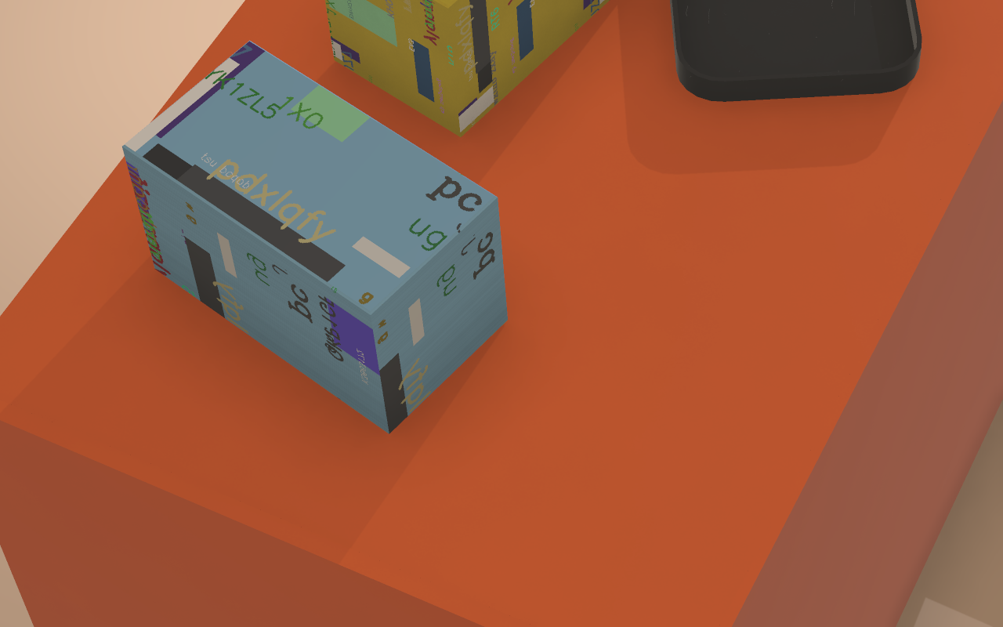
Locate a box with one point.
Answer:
(320, 233)

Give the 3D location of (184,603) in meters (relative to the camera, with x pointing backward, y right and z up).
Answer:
(-0.969, -0.127, -0.116)

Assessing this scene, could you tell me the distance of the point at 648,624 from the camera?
853 mm

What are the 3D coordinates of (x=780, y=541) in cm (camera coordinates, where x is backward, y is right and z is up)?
(-87.8, 10.1, -8.2)

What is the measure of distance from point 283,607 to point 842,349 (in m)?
0.23

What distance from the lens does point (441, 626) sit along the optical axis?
87.2 cm

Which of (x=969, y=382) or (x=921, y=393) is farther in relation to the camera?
(x=969, y=382)

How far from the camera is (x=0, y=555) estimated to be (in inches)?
51.91

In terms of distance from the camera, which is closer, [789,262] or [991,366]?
[789,262]

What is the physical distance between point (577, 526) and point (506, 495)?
2.9cm

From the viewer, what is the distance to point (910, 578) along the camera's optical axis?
4.106ft

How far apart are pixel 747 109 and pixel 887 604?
0.32m

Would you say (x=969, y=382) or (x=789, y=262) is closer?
(x=789, y=262)

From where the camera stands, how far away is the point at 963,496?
1309 millimetres

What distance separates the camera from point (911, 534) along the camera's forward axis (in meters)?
1.20

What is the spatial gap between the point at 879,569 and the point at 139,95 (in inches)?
24.05

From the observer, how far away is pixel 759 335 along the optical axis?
92.6cm

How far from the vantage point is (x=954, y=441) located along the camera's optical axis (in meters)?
1.22
